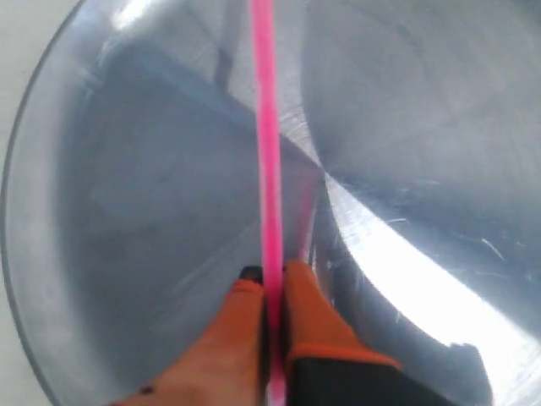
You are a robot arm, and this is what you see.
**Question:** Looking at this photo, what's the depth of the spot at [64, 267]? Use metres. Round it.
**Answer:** Roughly 0.18 metres from the viewpoint.

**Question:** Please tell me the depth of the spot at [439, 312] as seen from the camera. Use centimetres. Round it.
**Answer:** Somewhere near 15 centimetres.

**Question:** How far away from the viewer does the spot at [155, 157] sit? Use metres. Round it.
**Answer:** Its depth is about 0.18 metres.

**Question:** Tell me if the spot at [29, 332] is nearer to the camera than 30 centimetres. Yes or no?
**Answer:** yes

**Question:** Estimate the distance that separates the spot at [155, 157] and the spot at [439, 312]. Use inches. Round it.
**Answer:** 5 inches or so.

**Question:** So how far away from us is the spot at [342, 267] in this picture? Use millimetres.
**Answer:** It's roughly 161 millimetres from the lens.

